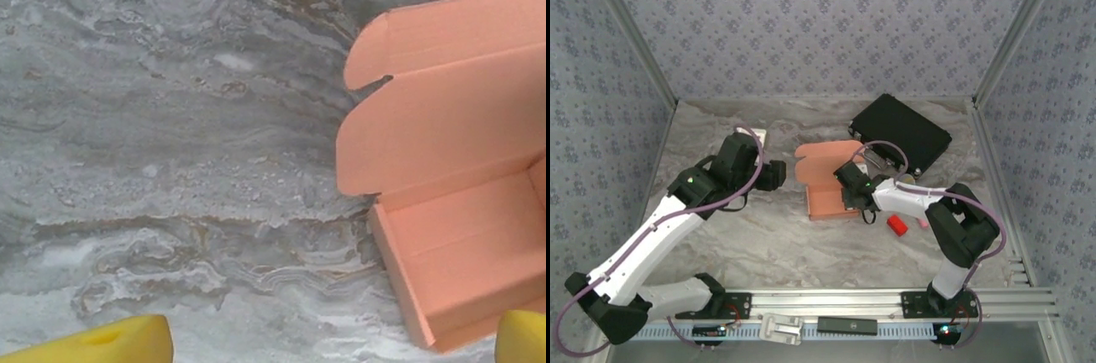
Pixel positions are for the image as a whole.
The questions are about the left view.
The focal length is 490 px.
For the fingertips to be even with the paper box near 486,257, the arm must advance 23.6 cm.
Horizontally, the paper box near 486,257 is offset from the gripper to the right.
